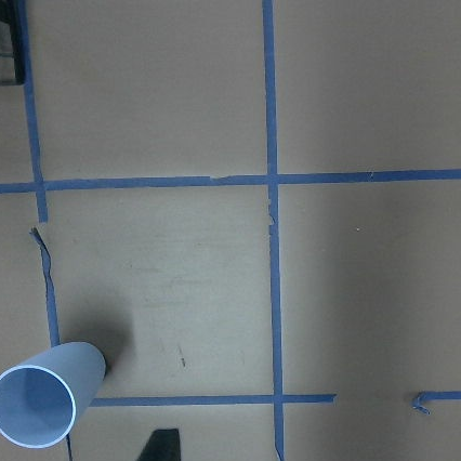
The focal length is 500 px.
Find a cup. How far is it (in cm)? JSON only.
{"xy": [41, 395], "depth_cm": 51.0}
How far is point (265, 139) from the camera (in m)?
0.507
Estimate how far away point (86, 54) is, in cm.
49.5
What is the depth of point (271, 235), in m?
0.524
